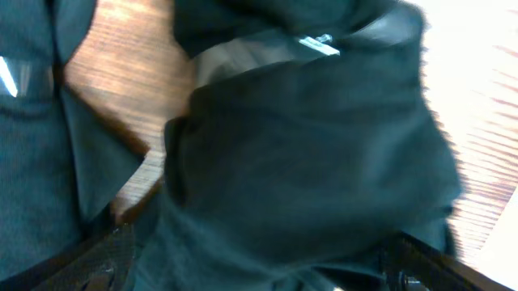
Where do I need to move, side to side and up and down, to be pointing at the black garment @ column 69, row 164? Measure in centimeters. Positive means left and up.
=> (8.5, 1.4)
how far in front of the tool tip is the black garment @ column 69, row 164, along the approach
Measure in centimeters.
=> 3.0
